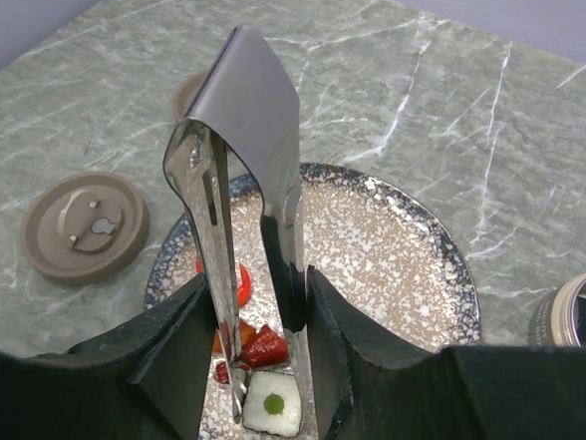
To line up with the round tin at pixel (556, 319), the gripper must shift right.
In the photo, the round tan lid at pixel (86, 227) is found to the left of the gripper.
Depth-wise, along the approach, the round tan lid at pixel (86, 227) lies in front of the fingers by 0.151 metres.
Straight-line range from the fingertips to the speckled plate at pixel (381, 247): 0.231 metres.
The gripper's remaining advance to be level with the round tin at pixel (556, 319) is 0.053 metres.
